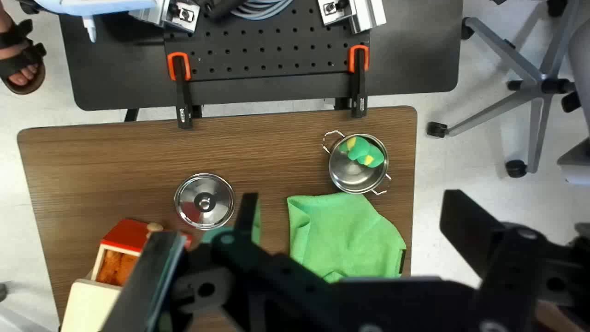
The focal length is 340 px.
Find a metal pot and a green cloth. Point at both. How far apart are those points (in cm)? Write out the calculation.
Metal pot: pixel (348, 174), depth ≈ 53.8 cm
Green cloth: pixel (343, 226), depth ≈ 56.6 cm
Offset in the image plane ≈ 8.6 cm
Depth offset = 56.6 − 53.8 = 2.8 cm
Total distance = √(offset in the image plane² + depth offset²) = √(8.6² + 2.8²) = 9.0 cm
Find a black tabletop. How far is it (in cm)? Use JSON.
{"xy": [415, 60], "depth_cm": 52.5}
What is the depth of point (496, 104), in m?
1.141
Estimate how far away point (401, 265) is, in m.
0.593
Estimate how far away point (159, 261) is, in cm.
10.0
